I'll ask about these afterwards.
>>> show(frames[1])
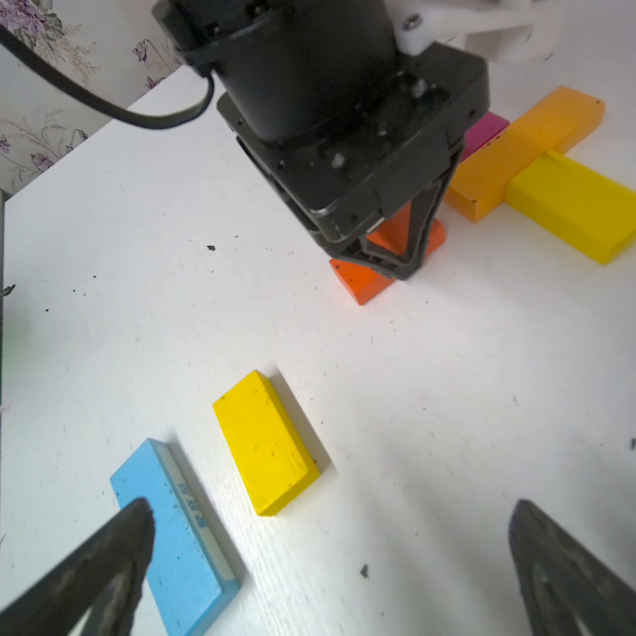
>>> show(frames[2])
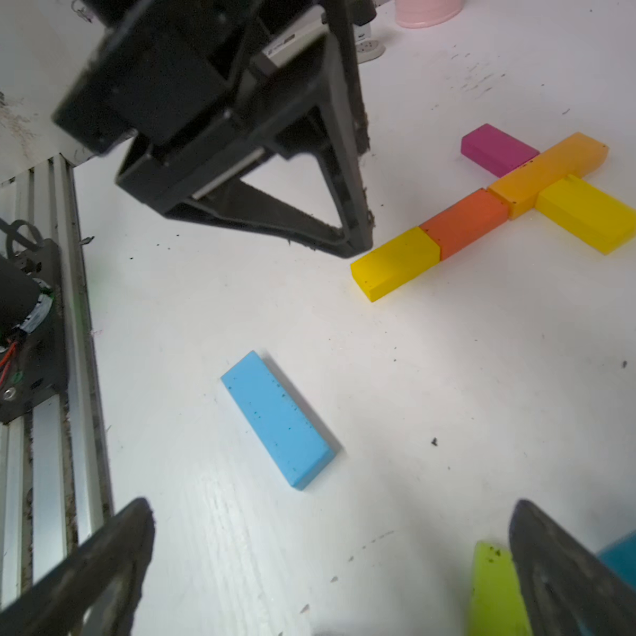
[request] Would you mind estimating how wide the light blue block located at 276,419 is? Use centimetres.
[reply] roughly 2.8 cm
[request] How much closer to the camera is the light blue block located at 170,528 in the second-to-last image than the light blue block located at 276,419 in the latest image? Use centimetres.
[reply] 4.8 cm
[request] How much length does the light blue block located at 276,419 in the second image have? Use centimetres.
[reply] roughly 8.6 cm
